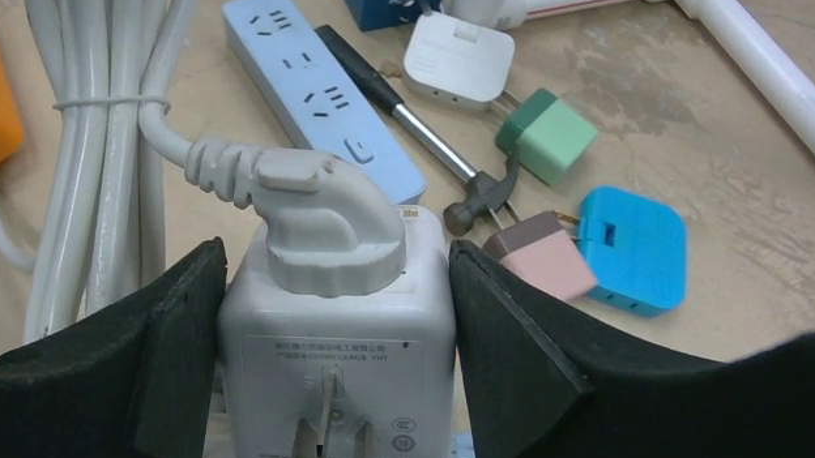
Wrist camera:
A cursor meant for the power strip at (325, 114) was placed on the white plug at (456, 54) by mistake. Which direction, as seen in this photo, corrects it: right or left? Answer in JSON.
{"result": "left"}
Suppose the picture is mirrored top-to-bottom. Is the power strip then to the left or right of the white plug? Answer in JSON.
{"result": "left"}
